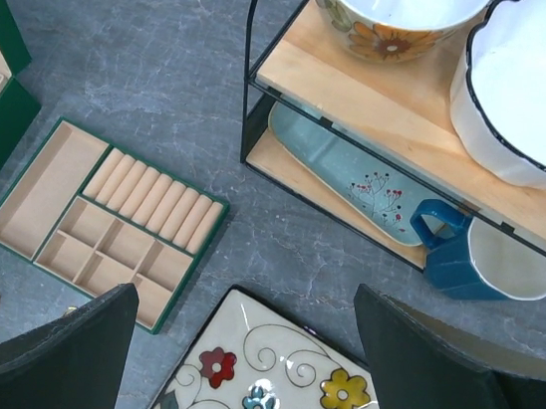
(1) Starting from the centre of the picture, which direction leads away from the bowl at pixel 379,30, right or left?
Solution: left
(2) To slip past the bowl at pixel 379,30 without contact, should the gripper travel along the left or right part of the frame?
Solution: left
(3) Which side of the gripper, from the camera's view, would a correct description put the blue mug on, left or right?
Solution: right
